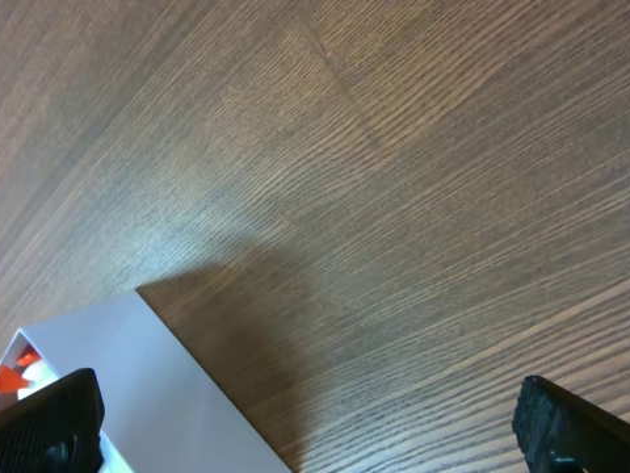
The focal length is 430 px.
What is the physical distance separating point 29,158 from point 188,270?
0.602ft

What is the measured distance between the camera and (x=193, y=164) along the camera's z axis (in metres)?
0.298

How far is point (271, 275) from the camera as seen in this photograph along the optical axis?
0.941 ft

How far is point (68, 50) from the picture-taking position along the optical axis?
0.327 meters

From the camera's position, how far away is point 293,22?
0.255 meters

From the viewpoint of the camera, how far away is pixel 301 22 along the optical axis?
0.253 m

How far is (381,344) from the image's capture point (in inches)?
10.39

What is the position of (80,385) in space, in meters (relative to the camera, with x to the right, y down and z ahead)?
(-0.047, 0.030, 0.085)

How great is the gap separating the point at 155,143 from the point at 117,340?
0.140 meters

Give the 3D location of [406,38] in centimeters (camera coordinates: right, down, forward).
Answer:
(5.0, -10.8, 23.1)

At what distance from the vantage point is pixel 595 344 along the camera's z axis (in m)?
0.218

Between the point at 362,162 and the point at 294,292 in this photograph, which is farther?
the point at 294,292

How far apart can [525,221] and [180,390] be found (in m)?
0.242

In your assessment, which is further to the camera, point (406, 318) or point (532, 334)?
point (406, 318)

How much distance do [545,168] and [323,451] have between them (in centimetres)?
22.7

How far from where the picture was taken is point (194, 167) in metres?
0.298

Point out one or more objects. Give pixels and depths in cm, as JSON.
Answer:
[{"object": "wooden tabletop", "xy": [425, 196], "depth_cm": 24.0}]

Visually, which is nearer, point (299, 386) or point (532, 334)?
point (532, 334)
